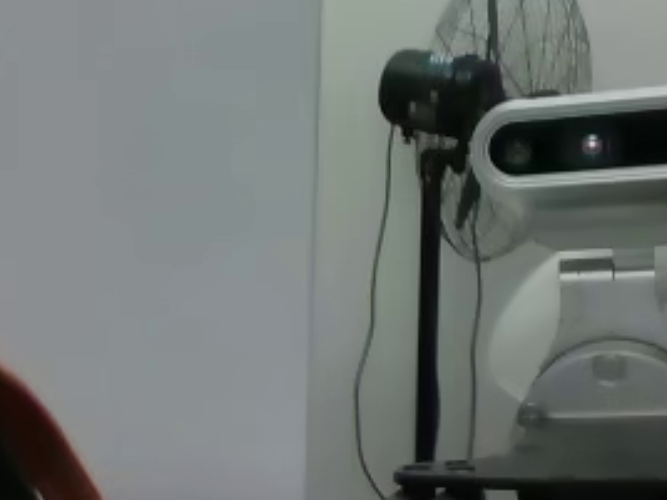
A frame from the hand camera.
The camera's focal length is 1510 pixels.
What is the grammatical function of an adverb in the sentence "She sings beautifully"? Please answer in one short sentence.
The adverb "beautifully" modifies the verb "sings" by describing how she sings.

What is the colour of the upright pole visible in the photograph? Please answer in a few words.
The pole is black.

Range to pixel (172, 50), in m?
approx. 0.83m

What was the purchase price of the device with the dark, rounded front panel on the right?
The photograph cannot show that.

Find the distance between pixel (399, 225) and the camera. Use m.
approx. 2.89m

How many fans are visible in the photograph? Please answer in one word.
One

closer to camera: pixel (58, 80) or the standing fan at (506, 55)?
pixel (58, 80)

